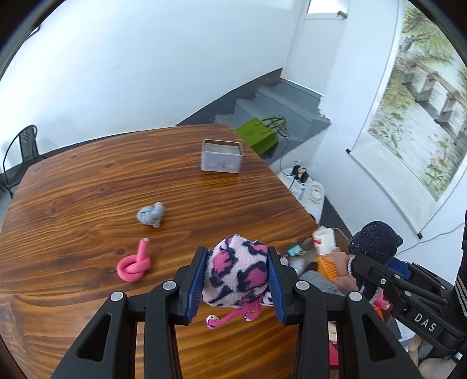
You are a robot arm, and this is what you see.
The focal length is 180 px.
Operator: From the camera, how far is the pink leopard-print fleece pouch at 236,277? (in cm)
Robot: 9.2
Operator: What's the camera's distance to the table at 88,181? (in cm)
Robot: 38.1
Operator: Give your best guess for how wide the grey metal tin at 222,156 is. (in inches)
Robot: 4.3
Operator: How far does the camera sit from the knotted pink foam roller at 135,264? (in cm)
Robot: 25.1
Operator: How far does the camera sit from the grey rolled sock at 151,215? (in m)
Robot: 0.314
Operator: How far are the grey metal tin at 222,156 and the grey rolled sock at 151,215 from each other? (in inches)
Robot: 9.4
